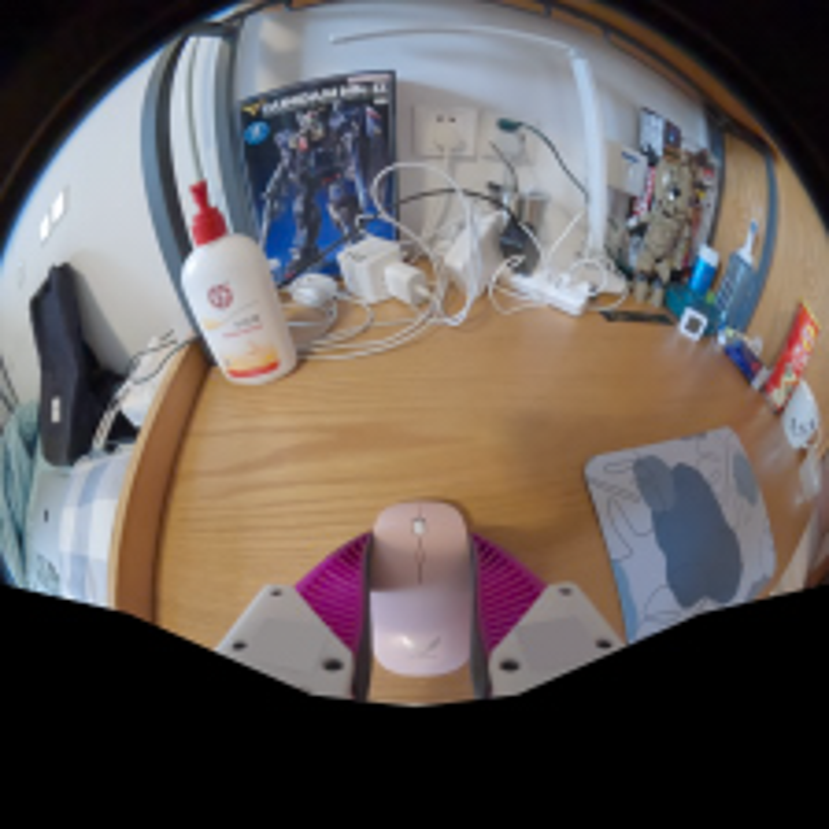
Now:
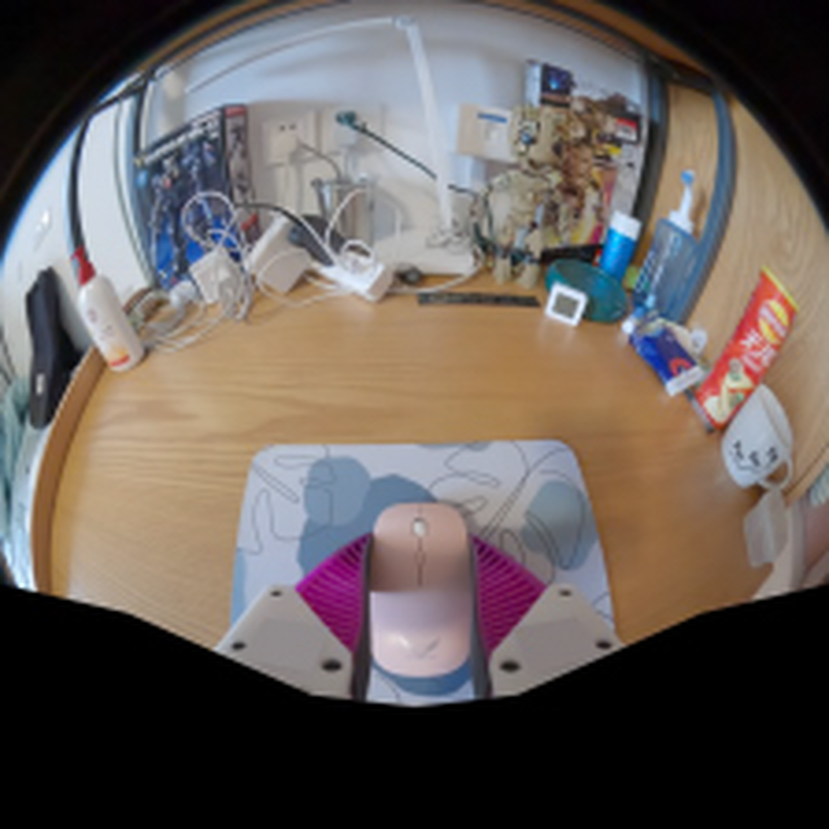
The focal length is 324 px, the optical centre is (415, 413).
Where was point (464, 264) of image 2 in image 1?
[621, 285]
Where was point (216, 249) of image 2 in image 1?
[369, 239]
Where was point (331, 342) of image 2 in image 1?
[570, 354]
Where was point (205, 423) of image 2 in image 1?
[495, 445]
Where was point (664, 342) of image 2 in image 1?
[744, 350]
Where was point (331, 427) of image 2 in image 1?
[625, 433]
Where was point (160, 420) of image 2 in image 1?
[408, 448]
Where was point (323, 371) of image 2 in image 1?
[586, 383]
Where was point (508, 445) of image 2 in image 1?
[713, 433]
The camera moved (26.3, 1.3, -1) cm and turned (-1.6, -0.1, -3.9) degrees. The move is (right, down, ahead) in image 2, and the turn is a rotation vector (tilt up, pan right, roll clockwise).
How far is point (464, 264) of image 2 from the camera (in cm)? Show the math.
Same point in image 1: (621, 285)
Lens distortion: too large to triangulate
Depth ≈ 40.8 cm
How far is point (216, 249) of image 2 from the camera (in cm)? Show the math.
Same point in image 1: (369, 239)
Lens distortion: too large to triangulate
Depth ≈ 38.1 cm
